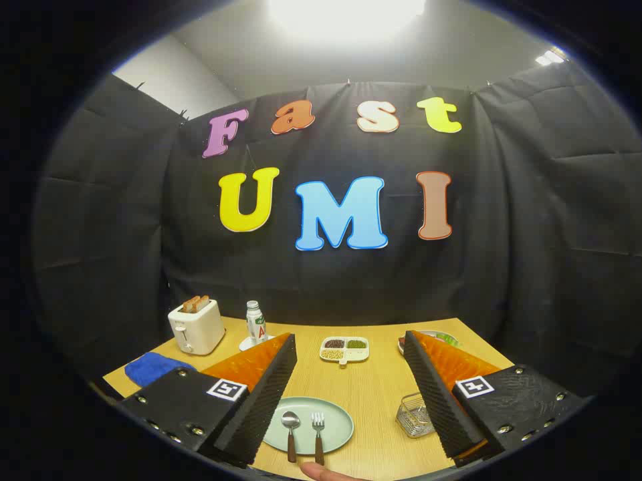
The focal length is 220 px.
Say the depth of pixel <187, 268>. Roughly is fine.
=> 103 centimeters
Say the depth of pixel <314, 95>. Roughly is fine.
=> 91 centimeters
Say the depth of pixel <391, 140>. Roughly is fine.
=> 83 centimeters
